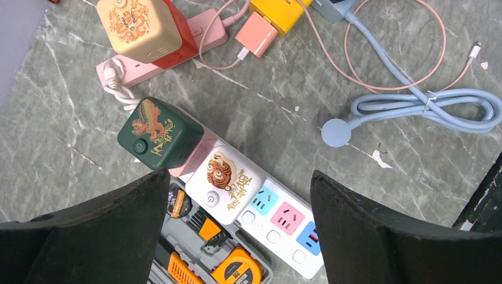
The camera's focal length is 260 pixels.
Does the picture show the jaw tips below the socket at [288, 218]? No.
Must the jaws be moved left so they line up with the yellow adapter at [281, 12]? No.
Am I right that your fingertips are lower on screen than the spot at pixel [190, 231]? No.
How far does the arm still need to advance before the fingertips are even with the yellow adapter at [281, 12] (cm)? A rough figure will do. About 24 centimetres.
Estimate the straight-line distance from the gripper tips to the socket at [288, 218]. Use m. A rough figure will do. About 0.21 metres.
